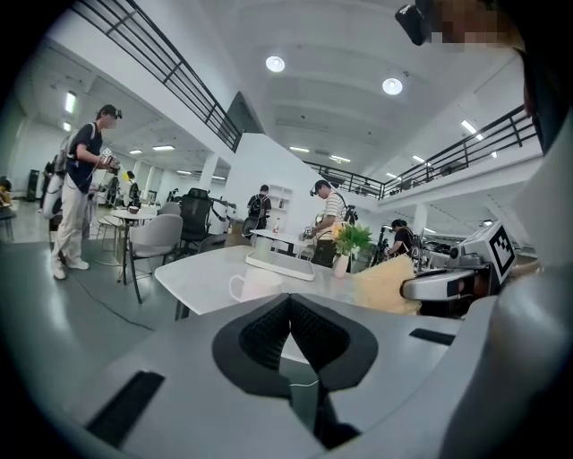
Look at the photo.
How far into the scene is the cup, counting from the camera (m)? The camera is 0.27 m from the cup.
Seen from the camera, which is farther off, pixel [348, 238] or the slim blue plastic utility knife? The camera can't see the slim blue plastic utility knife from here.
depth from camera for pixel [285, 183]
(Unit: m) Estimated at 3.65 m.
